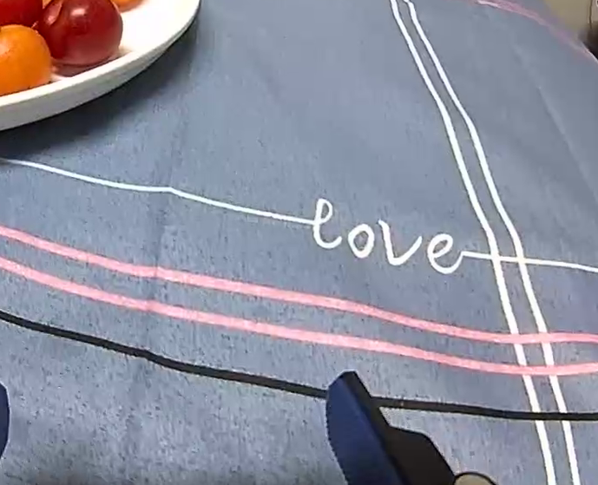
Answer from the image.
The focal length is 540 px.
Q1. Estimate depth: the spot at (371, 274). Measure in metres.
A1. The spot at (371, 274) sits about 0.203 metres away.

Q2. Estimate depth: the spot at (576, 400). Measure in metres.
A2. The spot at (576, 400) sits about 0.185 metres away.

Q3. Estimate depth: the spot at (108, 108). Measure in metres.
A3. The spot at (108, 108) sits about 0.232 metres away.

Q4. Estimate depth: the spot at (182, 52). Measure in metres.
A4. The spot at (182, 52) sits about 0.273 metres away.

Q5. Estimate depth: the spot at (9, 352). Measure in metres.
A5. The spot at (9, 352) sits about 0.148 metres away.

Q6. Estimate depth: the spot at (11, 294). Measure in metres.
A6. The spot at (11, 294) sits about 0.162 metres away.

